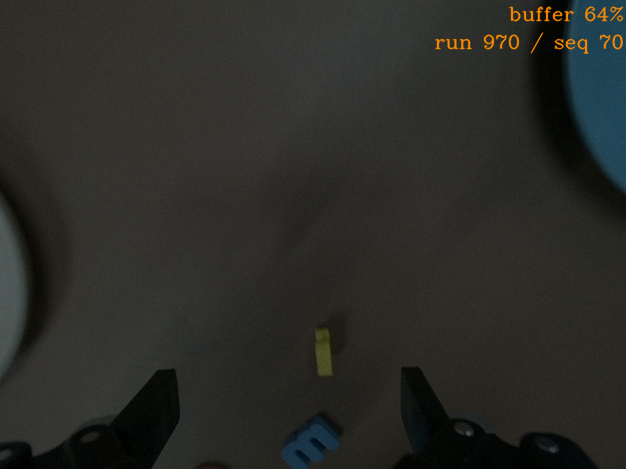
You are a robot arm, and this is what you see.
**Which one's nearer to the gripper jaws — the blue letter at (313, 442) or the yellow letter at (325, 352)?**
yellow letter

